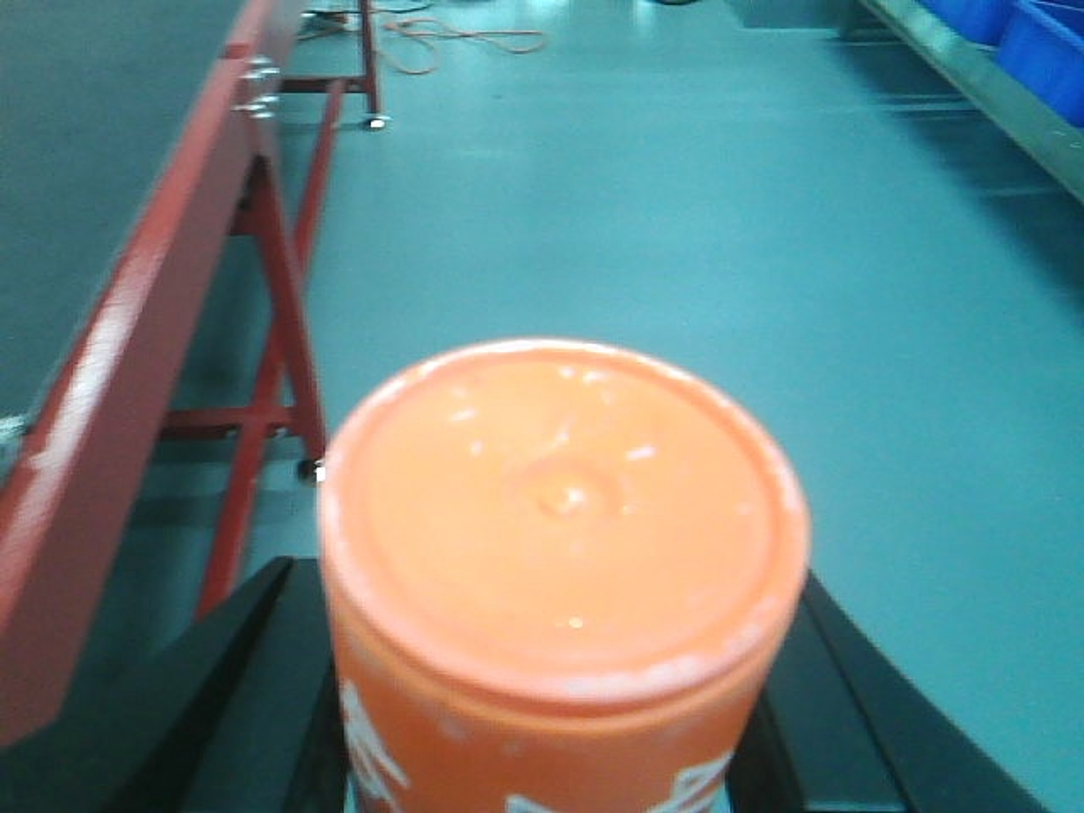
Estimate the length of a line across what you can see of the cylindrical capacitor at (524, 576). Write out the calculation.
Real size ~ 5.0 cm
Opposite edges: (322, 576), (805, 576)
Size in pixels = 805 - 322 = 483 px
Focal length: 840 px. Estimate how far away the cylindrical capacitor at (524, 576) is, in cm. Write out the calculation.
Depth = focal length * real size / size in pixels = 840 * 5.0 / 483 = 8.7 cm
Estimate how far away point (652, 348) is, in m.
1.794
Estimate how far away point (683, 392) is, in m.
0.104
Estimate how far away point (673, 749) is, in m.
0.083
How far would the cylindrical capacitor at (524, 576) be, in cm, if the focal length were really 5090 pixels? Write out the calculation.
Depth = focal length * real size / size in pixels = 5090 * 5.0 / 483 = 52.7 cm
